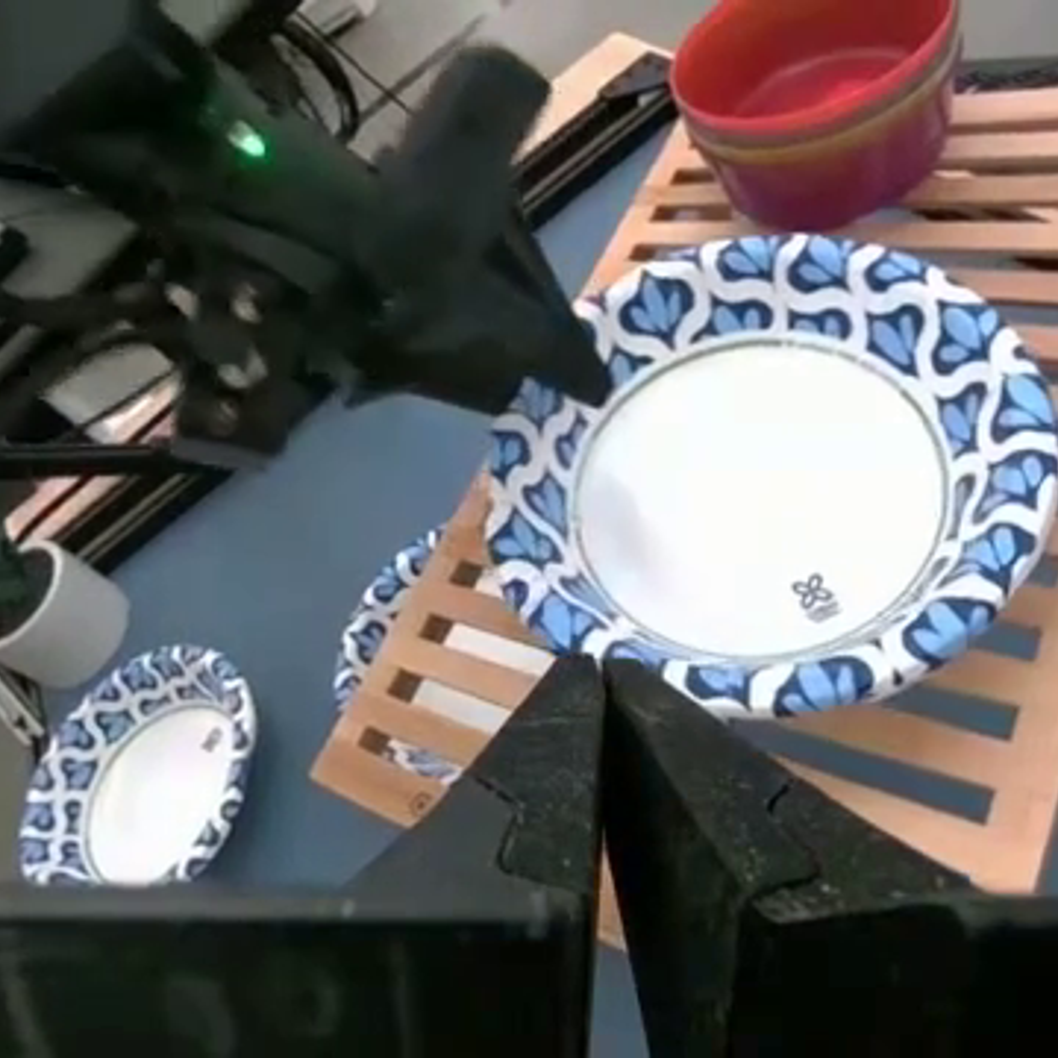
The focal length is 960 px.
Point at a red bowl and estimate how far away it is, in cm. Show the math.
Location: (812, 72)
Opposite edges: (683, 116), (947, 116)
Size in the image = 947 − 683 = 264 px
Actual size ≈ 11.5 cm
Distance = focal length × actual size ÷ size in the image = 960 × 11.5 ÷ 264 = 41.8 cm
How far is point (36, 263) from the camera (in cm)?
120.4
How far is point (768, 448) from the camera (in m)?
0.361
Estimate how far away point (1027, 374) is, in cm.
29.8
